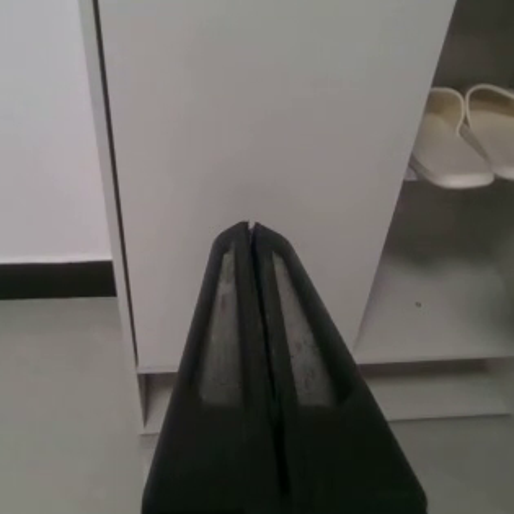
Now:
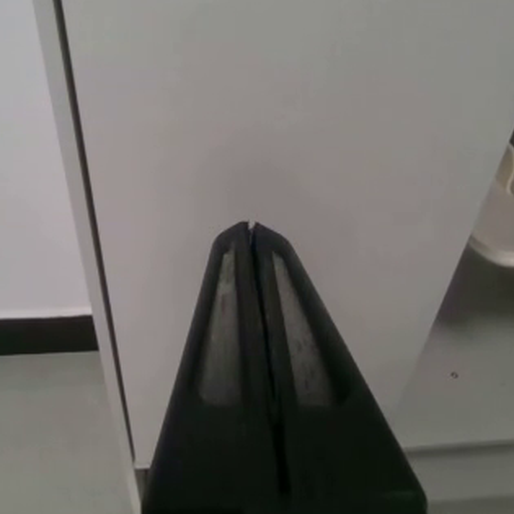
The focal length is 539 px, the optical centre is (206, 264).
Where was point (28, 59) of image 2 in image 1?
[51, 21]
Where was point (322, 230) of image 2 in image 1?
[294, 143]
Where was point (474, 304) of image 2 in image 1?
[438, 248]
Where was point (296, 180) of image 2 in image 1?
[272, 98]
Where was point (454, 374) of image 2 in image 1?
[418, 304]
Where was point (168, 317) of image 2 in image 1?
[172, 218]
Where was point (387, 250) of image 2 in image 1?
[347, 163]
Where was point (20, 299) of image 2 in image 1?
[36, 244]
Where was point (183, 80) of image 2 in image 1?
[186, 12]
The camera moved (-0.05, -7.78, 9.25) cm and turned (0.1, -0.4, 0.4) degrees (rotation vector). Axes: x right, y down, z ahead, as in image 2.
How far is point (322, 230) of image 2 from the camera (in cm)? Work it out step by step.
Same point in image 1: (294, 143)
Lens distortion: small
With the camera's turn undone = (294, 143) rotated by (-0.1, 0.4, -0.4) degrees = (297, 143)
Parallax in y = 143 - 230 = -87 px
Pixels from centre = 143 - 264 = -121 px
Depth = (focal length * move down - pixels from centre * move ahead) / parallax = (539 * (-7.78) - (-121) * 9.25) / (-87) = (-4193.42 - (-1119.25)) / (-87) = -3074.17 / (-87) = 35.3 cm
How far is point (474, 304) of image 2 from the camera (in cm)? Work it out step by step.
Same point in image 1: (438, 248)
Lens distortion: small
With the camera's turn undone = (438, 248) rotated by (-0.1, 0.4, -0.4) degrees = (442, 247)
Parallax in y = 247 - 304 = -57 px
Pixels from centre = 247 - 264 = -17 px
Depth = (focal length * move down - pixels from centre * move ahead) / parallax = (539 * (-7.78) - (-17) * 9.25) / (-57) = (-4193.42 - (-157.25)) / (-57) = -4036.17 / (-57) = 70.8 cm
